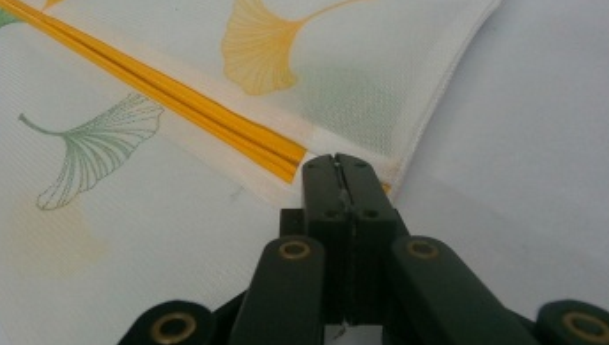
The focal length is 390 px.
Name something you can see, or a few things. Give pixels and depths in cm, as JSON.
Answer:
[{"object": "zip", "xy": [147, 84], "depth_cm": 15.4}]

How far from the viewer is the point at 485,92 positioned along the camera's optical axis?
0.112m

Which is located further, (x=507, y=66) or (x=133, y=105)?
(x=133, y=105)

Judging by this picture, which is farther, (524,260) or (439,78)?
(439,78)

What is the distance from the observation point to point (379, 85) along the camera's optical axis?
12.3 cm

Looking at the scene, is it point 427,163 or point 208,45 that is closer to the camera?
point 427,163

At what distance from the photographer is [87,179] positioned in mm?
142

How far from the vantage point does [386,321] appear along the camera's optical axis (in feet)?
0.241

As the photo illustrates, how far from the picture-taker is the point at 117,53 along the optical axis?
166mm

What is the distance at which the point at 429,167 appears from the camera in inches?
4.24

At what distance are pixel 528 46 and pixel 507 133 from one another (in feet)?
0.101

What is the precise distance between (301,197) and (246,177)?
0.082 feet

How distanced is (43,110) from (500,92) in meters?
0.179

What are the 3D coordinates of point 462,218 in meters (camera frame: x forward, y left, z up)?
(0.100, -0.041, -0.012)

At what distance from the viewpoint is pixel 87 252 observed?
0.130 meters

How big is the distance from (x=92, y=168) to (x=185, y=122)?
1.55 inches

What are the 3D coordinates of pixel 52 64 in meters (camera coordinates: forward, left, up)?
(0.177, 0.118, 0.050)

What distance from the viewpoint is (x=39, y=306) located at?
0.127m
